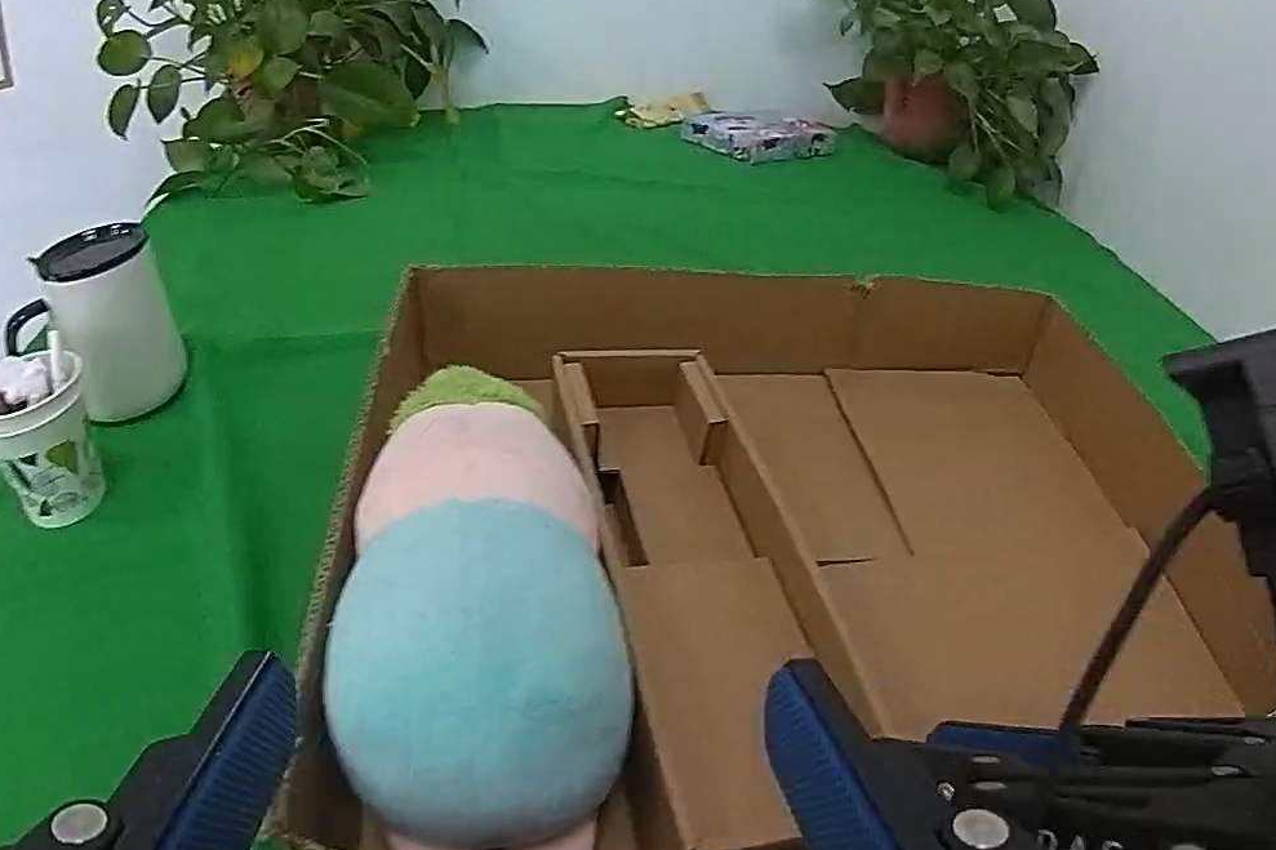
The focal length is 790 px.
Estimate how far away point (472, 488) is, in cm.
25.1
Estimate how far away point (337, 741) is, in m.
0.188
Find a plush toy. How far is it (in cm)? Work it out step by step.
Position in the image: (479, 630)
Edge pixels: (337, 599), (632, 664)
Size in pixels = √((632 − 337)² + (664 − 599)²) = 302 px
Actual size ≈ 8.4 cm
Distance = focal length × actual size ÷ size in pixels = 790 × 8.4 ÷ 302 = 22.0 cm
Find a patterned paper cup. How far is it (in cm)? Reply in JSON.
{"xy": [40, 449], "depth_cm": 35.0}
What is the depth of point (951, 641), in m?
0.320
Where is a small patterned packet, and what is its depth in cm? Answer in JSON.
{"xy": [763, 136], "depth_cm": 90.8}
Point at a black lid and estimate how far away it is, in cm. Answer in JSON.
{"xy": [90, 250], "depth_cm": 42.2}
